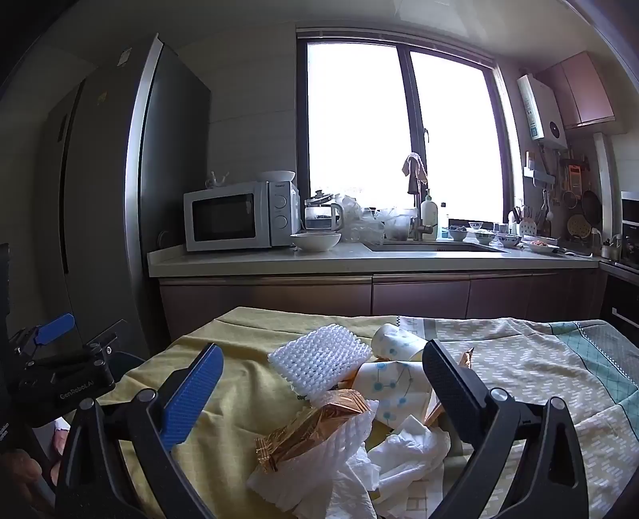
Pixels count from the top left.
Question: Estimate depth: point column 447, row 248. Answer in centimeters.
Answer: Depth: 114.0 centimeters.

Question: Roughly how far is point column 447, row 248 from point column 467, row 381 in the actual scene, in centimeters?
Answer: The distance is about 124.0 centimeters.

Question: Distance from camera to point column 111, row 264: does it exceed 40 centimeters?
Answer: yes

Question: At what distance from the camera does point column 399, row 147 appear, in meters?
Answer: Somewhere near 1.241 meters.

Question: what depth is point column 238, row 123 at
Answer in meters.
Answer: 1.102 meters from the camera.

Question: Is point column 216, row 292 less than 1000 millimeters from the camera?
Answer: yes

